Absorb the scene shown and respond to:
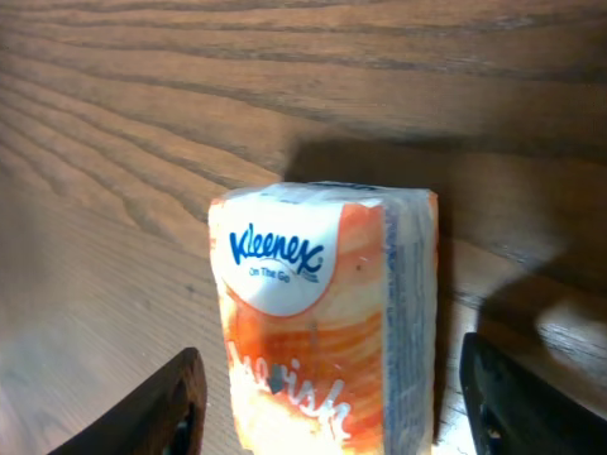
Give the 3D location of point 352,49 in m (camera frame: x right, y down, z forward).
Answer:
(0.012, -0.045, 0.103)

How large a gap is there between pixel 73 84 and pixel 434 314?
0.195 meters

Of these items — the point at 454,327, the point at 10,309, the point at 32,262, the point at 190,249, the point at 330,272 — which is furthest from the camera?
the point at 10,309

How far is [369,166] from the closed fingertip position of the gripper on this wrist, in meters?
0.054

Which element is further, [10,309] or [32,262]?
[10,309]

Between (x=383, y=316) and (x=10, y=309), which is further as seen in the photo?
(x=10, y=309)

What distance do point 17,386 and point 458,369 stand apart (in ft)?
1.356

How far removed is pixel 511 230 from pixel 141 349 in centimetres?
18.5

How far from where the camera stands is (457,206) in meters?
0.094

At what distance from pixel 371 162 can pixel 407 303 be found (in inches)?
1.59

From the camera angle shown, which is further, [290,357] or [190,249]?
[190,249]

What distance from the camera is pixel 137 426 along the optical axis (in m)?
0.062

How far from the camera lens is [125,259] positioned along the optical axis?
20.0 centimetres

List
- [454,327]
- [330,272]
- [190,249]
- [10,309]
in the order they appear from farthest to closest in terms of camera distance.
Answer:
[10,309] → [190,249] → [454,327] → [330,272]

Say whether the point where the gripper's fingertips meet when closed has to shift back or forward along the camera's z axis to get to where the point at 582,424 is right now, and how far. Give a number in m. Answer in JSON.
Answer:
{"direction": "back", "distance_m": 0.040}

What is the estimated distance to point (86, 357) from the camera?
0.257m

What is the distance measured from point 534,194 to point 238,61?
0.094 metres

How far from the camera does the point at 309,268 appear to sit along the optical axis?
0.081m

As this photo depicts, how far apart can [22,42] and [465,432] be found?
0.276 m

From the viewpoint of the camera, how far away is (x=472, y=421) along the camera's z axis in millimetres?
85

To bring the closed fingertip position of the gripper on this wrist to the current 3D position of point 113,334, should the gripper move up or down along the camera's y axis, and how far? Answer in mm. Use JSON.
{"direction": "down", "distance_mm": 23}

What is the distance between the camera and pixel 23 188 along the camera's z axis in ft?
0.877

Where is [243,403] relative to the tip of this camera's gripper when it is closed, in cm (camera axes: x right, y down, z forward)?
(-1.8, 0.8, 0.4)

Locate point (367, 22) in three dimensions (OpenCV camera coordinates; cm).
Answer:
(1.6, -5.0, 10.0)

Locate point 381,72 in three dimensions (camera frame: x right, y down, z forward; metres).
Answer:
(0.019, -0.038, 0.100)

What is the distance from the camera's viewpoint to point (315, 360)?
83 mm

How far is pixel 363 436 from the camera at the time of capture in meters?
0.083
